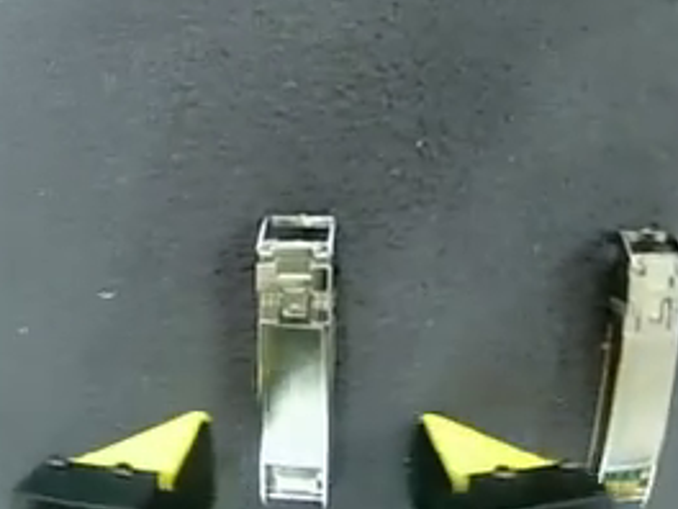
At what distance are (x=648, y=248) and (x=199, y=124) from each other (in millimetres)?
95

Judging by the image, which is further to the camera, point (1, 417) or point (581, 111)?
point (1, 417)

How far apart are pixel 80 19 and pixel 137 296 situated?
2.64 inches

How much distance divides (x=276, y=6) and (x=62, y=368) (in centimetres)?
9.7

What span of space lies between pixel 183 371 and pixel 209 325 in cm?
1.3

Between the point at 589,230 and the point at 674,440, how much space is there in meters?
0.055

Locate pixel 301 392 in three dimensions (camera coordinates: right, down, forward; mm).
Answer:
(-7, 27, 103)

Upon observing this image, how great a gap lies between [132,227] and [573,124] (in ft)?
0.312

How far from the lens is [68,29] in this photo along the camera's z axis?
0.109 metres

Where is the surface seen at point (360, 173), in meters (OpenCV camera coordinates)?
(0.004, -0.016, 0.105)

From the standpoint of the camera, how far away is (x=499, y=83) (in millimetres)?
101

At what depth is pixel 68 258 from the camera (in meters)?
0.114

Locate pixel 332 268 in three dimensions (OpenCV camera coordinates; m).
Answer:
(-0.001, 0.003, 0.100)

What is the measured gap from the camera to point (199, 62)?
0.107 metres

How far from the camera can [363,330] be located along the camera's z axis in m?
0.108

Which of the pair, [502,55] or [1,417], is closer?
[502,55]

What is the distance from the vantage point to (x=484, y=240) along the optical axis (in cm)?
10.4

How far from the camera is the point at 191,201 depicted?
109mm

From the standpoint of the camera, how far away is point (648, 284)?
0.306 ft

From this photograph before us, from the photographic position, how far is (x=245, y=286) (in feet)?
0.360
